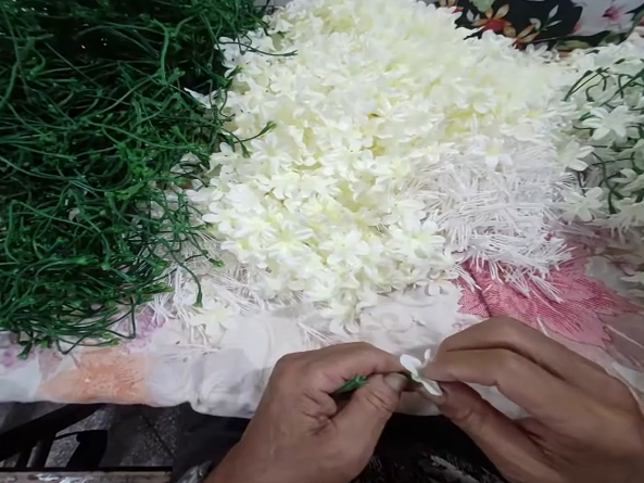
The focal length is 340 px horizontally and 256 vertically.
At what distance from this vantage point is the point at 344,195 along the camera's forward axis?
26.1 centimetres

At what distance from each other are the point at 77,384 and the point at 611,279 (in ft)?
1.275

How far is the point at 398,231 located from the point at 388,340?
0.099 meters

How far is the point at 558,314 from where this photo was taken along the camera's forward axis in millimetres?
258

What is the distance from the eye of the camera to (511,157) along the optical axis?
0.803 ft

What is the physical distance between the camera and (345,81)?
25.0 cm

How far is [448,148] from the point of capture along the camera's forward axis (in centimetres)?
24.6

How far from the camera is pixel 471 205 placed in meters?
0.245

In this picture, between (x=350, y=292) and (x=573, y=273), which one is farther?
(x=573, y=273)

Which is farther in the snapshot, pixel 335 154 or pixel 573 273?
pixel 573 273

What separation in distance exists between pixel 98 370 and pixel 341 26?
16.79 inches

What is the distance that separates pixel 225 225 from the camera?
233mm

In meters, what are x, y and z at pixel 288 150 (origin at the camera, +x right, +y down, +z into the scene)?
(-0.025, -0.089, 0.247)

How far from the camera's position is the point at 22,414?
3.162 ft

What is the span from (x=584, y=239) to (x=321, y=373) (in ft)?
0.848

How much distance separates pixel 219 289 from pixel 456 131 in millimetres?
237

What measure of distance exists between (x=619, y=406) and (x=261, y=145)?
0.253 meters

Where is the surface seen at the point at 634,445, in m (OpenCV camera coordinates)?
(0.110, 0.095, 0.137)

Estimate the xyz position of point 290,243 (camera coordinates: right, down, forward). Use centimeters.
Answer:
(-2.1, 0.1, 23.1)

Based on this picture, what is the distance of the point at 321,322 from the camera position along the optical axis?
24.6cm
